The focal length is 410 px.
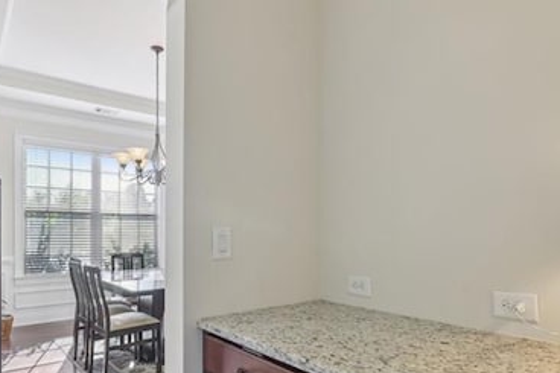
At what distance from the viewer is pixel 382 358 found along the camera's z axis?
3.64ft

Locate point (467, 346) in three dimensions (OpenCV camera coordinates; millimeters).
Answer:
(609, 518, 1236)

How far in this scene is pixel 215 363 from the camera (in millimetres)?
1484

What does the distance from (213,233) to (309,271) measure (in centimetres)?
59

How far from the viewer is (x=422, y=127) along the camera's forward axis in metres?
1.71

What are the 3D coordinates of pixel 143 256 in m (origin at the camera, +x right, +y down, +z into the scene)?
(-1.75, 0.93, 5.26)

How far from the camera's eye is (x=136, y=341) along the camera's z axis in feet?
12.0

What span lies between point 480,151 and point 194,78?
1141 millimetres

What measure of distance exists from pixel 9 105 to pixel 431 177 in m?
5.54

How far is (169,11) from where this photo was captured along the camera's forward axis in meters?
1.81

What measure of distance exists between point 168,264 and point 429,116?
4.04 ft

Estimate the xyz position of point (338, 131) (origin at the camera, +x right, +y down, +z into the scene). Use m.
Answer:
(0.30, -0.26, 2.06)

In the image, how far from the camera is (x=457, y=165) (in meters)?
1.58

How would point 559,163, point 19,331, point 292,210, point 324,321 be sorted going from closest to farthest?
point 559,163
point 324,321
point 292,210
point 19,331

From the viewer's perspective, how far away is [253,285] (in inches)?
69.7

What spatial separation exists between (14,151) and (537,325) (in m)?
6.01

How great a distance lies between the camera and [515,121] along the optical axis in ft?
4.71

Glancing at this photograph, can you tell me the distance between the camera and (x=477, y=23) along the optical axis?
1.58 metres

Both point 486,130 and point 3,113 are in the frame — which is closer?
point 486,130

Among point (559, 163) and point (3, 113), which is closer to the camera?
point (559, 163)

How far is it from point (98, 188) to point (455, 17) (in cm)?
548

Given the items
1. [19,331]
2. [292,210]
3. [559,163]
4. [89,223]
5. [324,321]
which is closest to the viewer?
[559,163]
